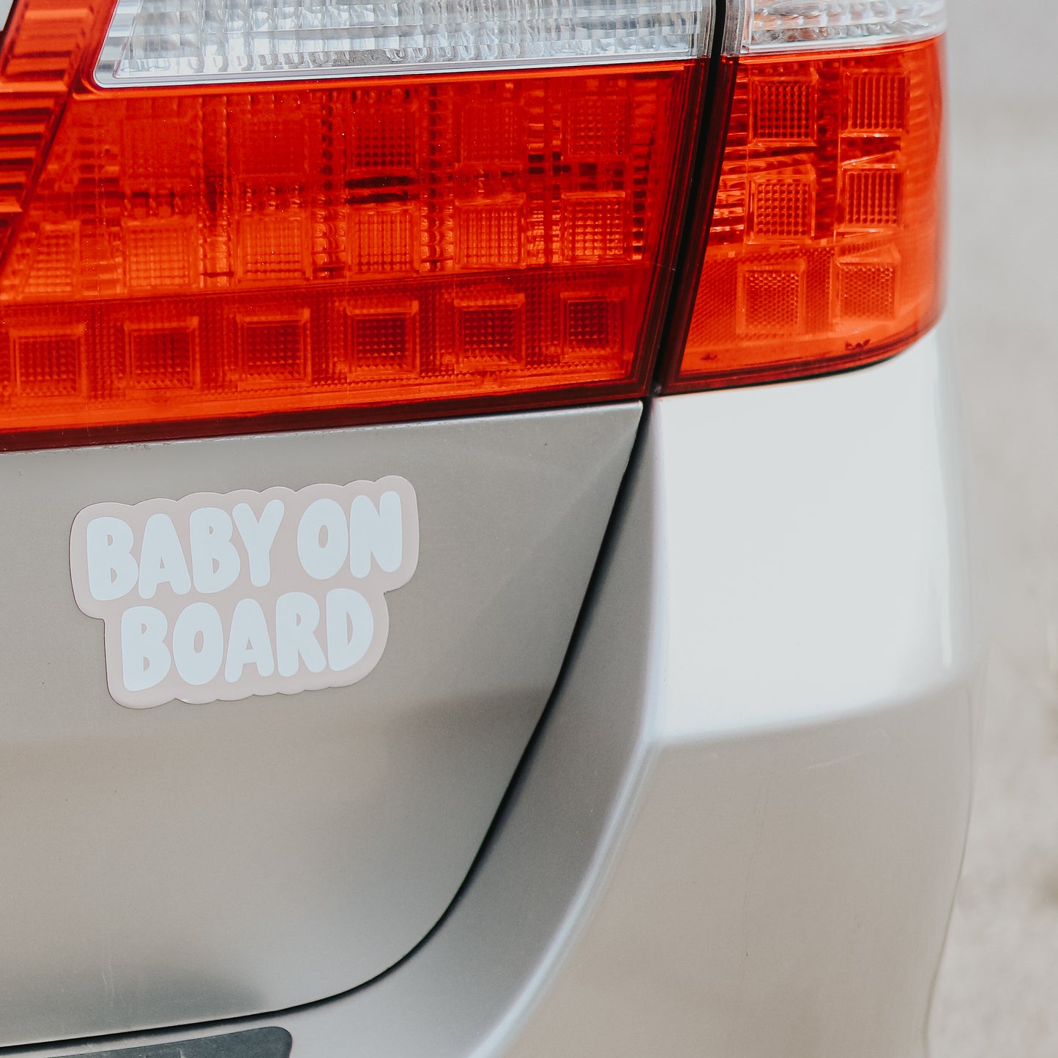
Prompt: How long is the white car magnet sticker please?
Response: around 14 centimetres

